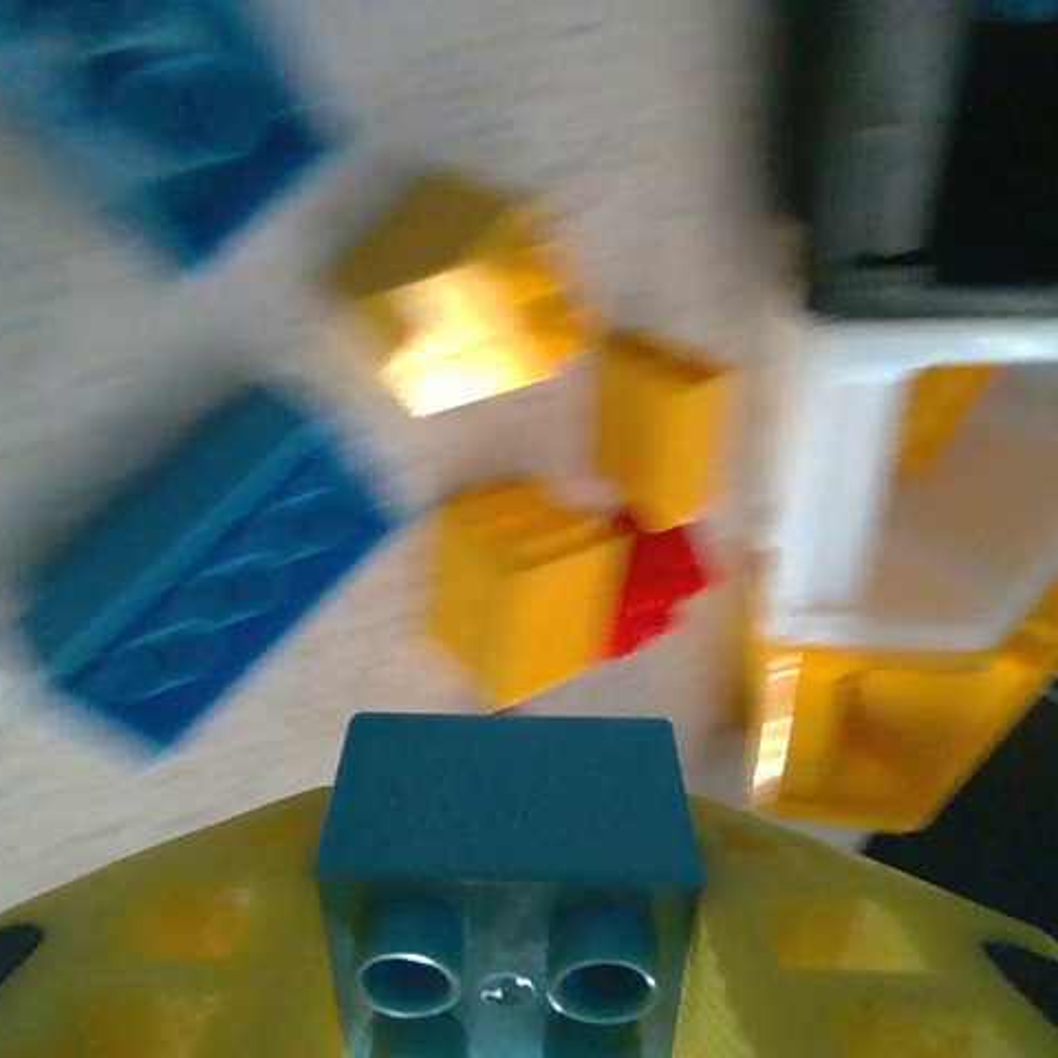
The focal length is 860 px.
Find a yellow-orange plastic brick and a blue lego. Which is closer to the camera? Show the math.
Yellow-orange plastic brick: pixel (660, 395), depth ~ 19.6 cm
Blue lego: pixel (170, 596), depth ~ 13.9 cm
Depths: 13.9 < 19.6
Closer to the camera: blue lego
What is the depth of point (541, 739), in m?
0.079
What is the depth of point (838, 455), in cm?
23.5
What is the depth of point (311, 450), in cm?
14.2
